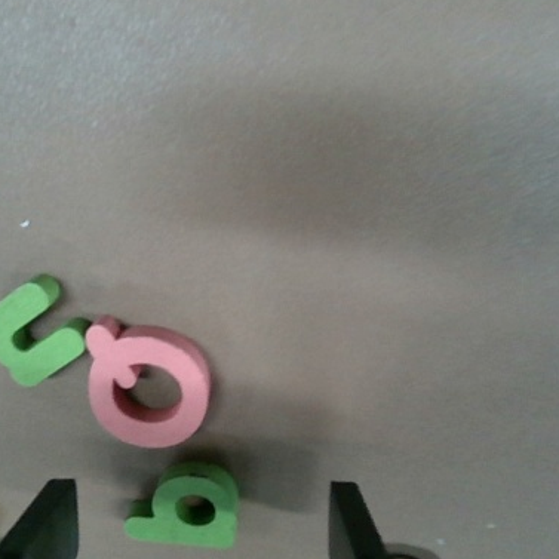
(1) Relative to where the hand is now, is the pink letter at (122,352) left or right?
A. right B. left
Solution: B.
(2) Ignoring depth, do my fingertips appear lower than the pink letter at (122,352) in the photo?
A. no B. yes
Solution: B.
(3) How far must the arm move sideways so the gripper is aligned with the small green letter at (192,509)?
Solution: left 0.3 cm
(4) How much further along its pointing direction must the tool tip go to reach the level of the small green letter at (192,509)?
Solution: 0.5 cm
